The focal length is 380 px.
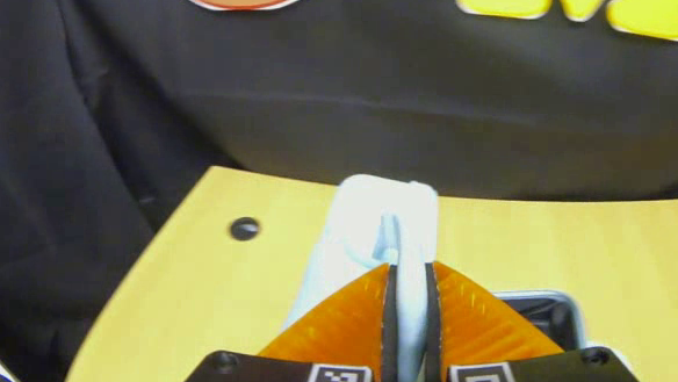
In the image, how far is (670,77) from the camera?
34.7 centimetres

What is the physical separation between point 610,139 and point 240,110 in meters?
0.595

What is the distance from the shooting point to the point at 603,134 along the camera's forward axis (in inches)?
17.73

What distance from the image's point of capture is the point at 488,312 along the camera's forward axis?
0.102m

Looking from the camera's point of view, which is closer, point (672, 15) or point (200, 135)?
point (672, 15)

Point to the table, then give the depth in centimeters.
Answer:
[639, 314], 37.8 centimeters

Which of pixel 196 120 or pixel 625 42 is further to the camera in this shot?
pixel 196 120

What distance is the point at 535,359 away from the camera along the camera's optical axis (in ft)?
0.232

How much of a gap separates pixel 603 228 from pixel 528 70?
0.339m

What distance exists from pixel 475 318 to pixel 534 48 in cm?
43.1

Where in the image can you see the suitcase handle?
[404, 319]

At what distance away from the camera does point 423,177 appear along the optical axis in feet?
1.961

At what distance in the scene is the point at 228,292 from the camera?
0.498 meters

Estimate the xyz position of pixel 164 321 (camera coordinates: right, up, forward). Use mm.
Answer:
(-249, -217, 453)

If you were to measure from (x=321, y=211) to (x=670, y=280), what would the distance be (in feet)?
1.912

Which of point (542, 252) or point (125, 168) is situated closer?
point (542, 252)

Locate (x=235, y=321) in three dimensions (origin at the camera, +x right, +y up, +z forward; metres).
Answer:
(-0.144, -0.202, 0.462)

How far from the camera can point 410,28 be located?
41.7 centimetres

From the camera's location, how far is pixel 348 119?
545mm
